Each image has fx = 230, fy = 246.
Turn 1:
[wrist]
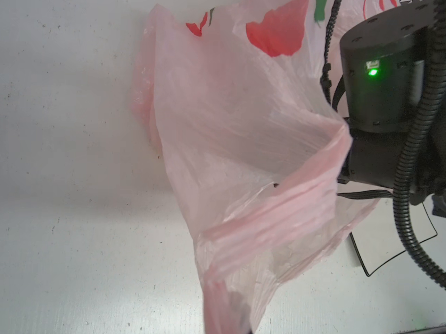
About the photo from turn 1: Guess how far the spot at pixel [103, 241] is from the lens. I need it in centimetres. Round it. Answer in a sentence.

The spot at pixel [103, 241] lies at roughly 26 centimetres from the camera.

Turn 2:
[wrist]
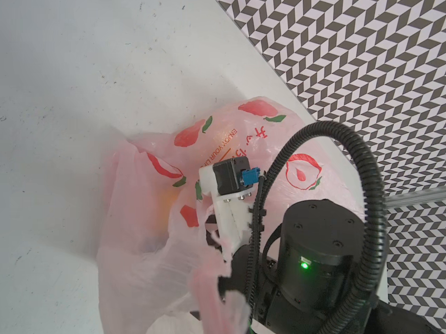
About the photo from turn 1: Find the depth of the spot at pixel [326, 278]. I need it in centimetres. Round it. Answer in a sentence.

From where the picture was taken, the spot at pixel [326, 278] is about 37 centimetres away.

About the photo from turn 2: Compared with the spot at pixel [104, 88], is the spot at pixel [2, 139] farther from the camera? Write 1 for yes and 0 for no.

0

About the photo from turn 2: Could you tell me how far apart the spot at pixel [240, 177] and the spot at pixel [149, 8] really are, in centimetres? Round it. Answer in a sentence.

As the crow flies, the spot at pixel [240, 177] to the spot at pixel [149, 8] is 33 centimetres.

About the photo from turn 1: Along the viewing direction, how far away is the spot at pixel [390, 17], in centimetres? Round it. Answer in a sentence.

The distance from the camera to the spot at pixel [390, 17] is 17 centimetres.

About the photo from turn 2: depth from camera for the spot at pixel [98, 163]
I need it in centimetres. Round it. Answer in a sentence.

Relative to the camera, the spot at pixel [98, 163] sits at a depth of 28 centimetres.

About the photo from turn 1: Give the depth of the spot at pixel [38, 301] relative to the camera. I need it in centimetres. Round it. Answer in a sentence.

From the lens, the spot at pixel [38, 301] is about 23 centimetres away.

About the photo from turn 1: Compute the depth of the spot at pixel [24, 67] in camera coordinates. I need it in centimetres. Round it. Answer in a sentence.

From where the picture was taken, the spot at pixel [24, 67] is about 26 centimetres away.

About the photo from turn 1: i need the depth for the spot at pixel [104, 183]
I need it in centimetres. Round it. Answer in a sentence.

The distance between the lens and the spot at pixel [104, 183] is 27 centimetres.

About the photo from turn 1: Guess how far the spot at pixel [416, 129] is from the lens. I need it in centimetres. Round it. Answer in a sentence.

Seen from the camera, the spot at pixel [416, 129] lies at a depth of 15 centimetres.

